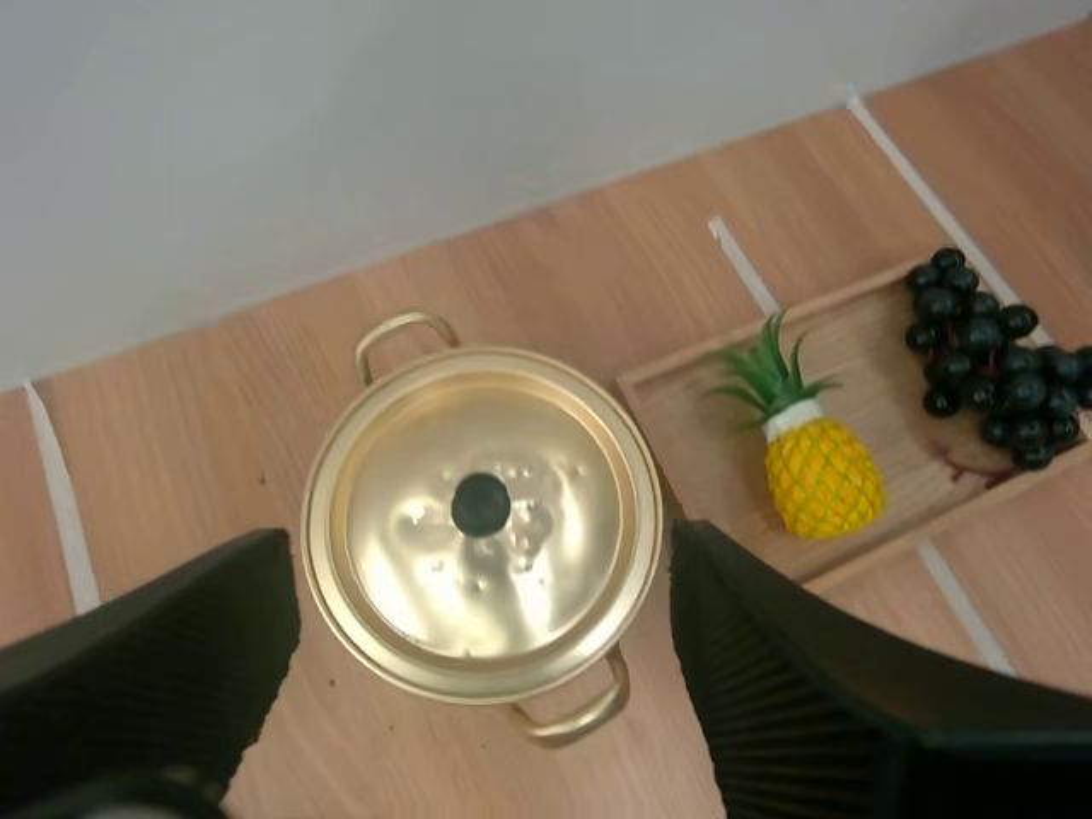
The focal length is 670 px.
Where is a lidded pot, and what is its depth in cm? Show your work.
Pixel: (482, 522)
Edge pixels: (427, 696), (554, 361)
Apparent size = sqrt((554 - 427)^2 + (696 - 361)^2) = 358 px
True size: about 17.0 cm
Depth = focal length * true size / apparent size = 670 * 17.0 / 358 = 31.8 cm
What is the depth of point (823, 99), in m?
0.516
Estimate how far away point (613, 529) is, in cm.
32.1
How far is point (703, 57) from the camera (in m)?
0.412
